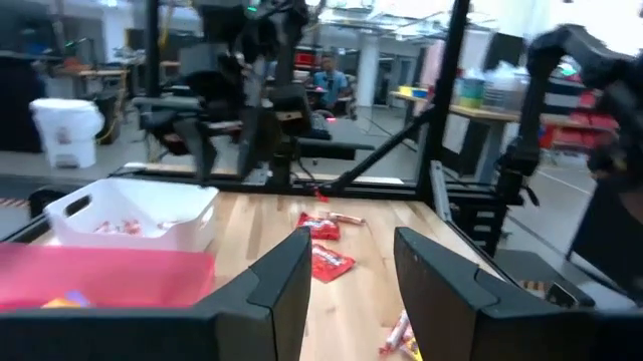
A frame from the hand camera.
700 cm — is the spot at pixel [76, 23] closer than that to the camera? Answer in JSON.
=> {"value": true}
Find the depth of the spot at pixel [41, 55]. In centimeters, please. Answer in JSON.
=> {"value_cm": 357.4}
how much further is the spot at pixel [50, 248] than the spot at pixel [455, 264] from the cam
In centimeters, please. Answer in JSON.
=> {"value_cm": 28.2}
What's the length of the vector from the spot at pixel [50, 248] to the spot at pixel [455, 264]? In centimeters, please. Answer in JSON.
=> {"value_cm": 44.2}
When you look at this picture and think about how far things are from the camera, which would you say is nearer, the spot at pixel [277, 258] or the spot at pixel [192, 172]? Answer in JSON.
=> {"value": "spot at pixel [277, 258]"}
Determine the distance from the spot at pixel [76, 23] to the spot at pixel [277, 258]. In centimeters, please. Answer in JSON.
=> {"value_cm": 532.6}
How far from the spot at pixel [41, 55] is the spot at pixel [192, 172]? In centimeters, please. Answer in JSON.
=> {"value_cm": 419.9}
